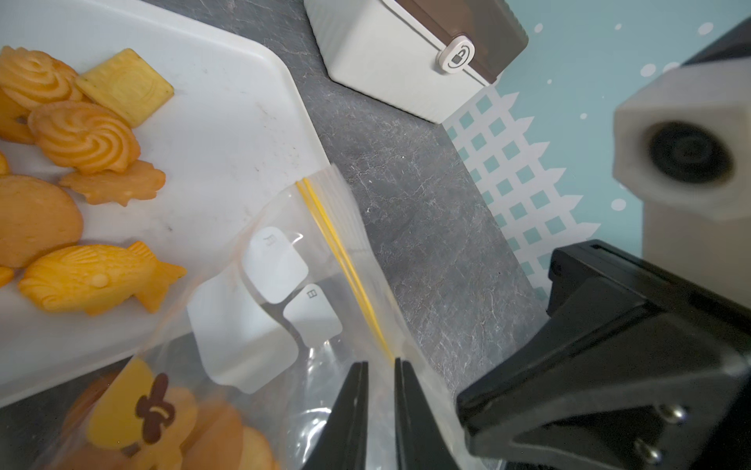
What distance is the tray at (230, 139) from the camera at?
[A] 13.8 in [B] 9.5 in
B

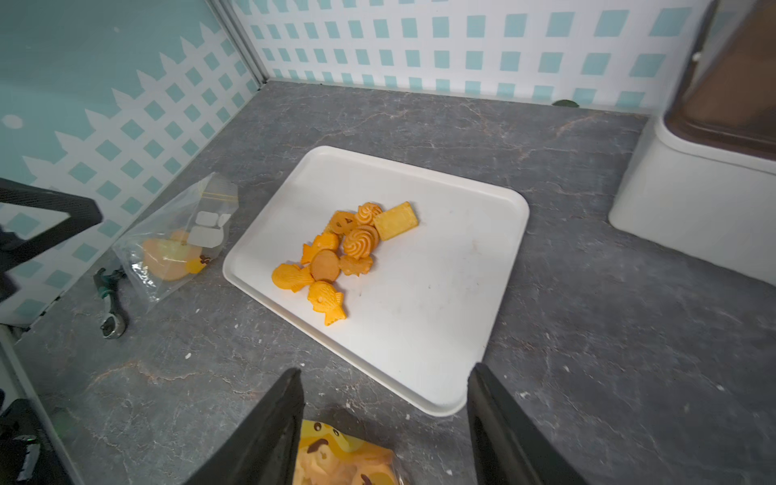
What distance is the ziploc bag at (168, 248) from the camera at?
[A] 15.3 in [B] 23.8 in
A

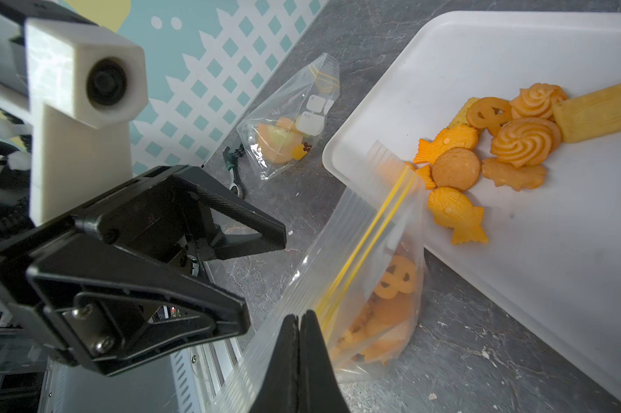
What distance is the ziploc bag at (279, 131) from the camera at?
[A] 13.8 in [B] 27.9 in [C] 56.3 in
A

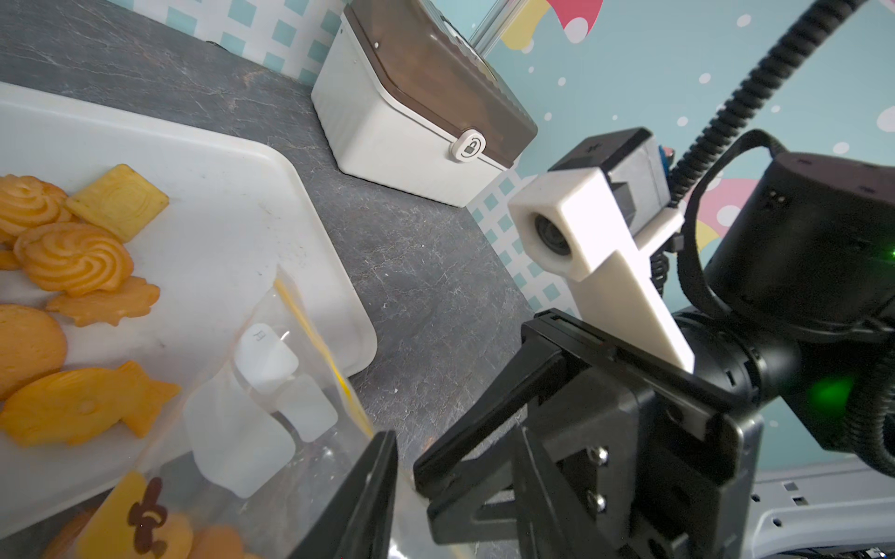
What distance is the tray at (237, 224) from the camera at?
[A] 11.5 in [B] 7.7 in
A

